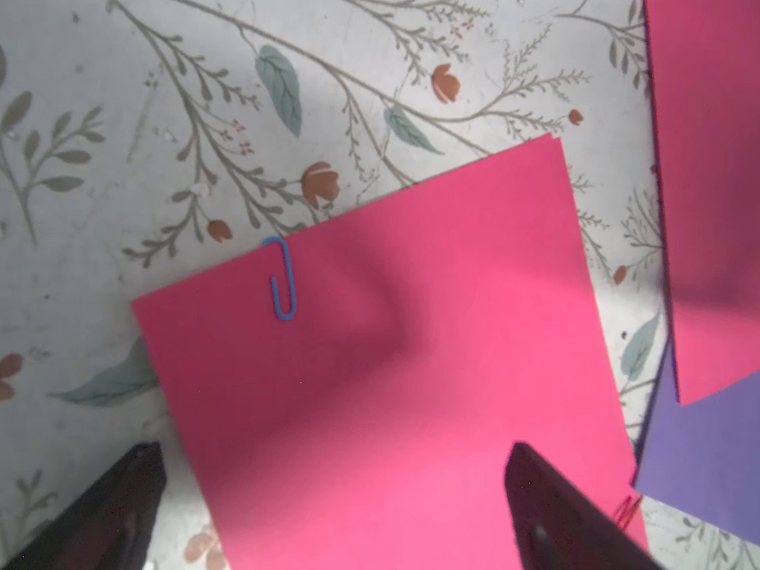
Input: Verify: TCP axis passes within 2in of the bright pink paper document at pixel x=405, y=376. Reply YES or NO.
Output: YES
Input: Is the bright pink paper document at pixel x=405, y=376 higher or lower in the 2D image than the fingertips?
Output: Higher
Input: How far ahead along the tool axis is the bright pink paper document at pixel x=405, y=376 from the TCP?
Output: Approximately 30mm
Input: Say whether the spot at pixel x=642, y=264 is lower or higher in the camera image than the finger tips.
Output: Higher
